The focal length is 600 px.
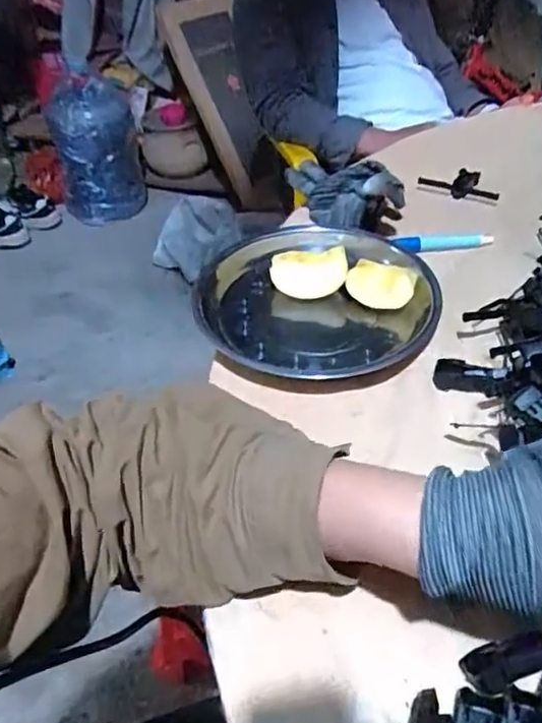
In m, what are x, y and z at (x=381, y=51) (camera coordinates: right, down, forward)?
(0.243, -0.674, 1.288)

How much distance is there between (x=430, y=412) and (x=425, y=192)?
30.8 centimetres

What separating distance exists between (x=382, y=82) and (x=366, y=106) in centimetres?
6.0

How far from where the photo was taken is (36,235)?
7.608 feet

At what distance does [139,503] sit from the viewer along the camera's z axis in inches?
11.87

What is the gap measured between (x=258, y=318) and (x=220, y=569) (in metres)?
0.252

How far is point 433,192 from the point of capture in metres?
0.618

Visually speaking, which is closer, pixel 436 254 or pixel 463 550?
pixel 463 550

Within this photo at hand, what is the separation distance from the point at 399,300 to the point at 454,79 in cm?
129.8

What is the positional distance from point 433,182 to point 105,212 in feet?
6.603

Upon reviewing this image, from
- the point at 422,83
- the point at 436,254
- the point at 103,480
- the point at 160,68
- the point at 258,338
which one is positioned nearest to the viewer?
the point at 103,480

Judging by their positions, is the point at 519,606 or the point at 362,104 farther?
the point at 362,104

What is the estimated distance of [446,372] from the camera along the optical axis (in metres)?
0.413

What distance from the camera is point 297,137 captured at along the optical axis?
1.285 metres

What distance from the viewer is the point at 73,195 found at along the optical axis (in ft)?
7.831

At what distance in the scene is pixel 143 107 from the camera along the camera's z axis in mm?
2568

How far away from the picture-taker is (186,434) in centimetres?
29.7

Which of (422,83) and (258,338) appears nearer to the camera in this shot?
(258,338)

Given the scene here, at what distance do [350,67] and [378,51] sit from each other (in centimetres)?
7.1

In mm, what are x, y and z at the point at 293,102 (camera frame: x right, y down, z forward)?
(50, -547, 1266)

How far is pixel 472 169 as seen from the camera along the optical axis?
0.637 meters

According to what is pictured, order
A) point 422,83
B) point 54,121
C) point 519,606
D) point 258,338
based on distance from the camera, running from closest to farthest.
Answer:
point 519,606 → point 258,338 → point 422,83 → point 54,121

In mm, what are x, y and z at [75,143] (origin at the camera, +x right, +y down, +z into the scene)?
(-680, -769, 2195)
